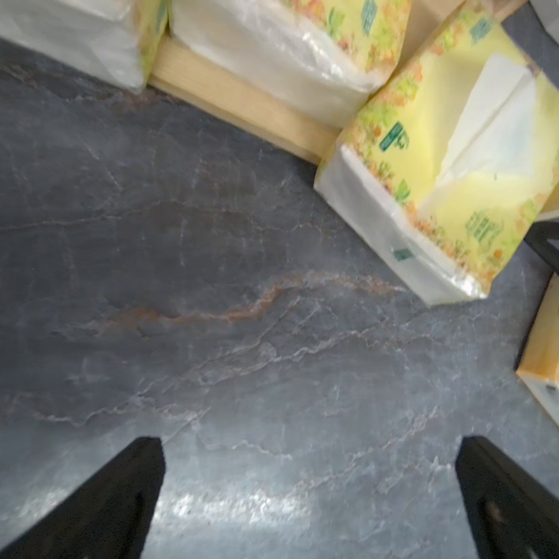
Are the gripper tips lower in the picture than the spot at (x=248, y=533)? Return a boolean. False.
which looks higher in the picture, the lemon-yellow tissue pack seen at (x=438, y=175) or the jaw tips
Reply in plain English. In the picture, the lemon-yellow tissue pack seen at (x=438, y=175) appears higher than the jaw tips.
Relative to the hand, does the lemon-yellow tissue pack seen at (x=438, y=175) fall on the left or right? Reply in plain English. Should be right.
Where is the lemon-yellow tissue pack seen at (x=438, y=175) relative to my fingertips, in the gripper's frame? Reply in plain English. It's 2.5 in right, 2.4 in up and 3.4 in forward in the gripper's frame.
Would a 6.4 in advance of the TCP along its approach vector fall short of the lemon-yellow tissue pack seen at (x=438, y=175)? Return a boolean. false
